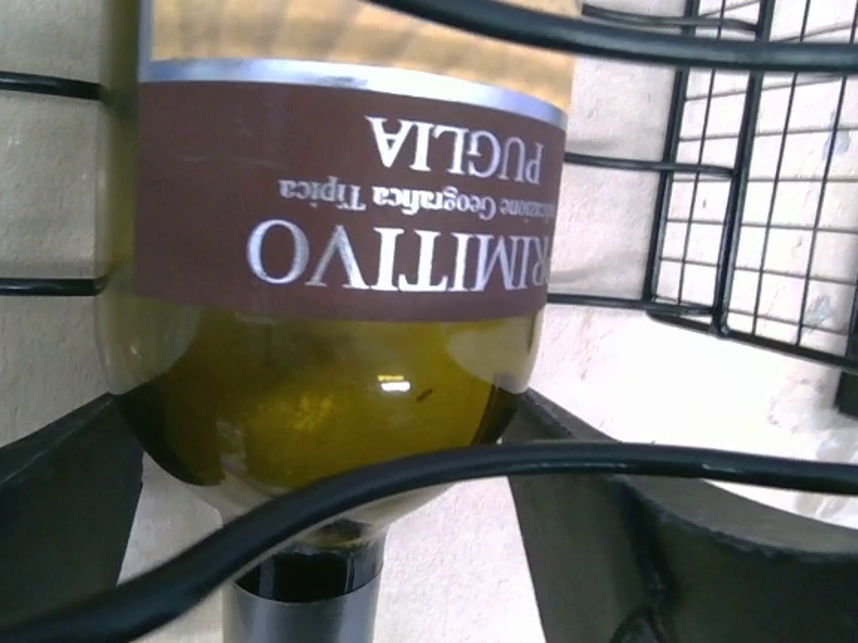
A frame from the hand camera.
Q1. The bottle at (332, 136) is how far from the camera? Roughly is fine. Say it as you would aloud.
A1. Eight centimetres.

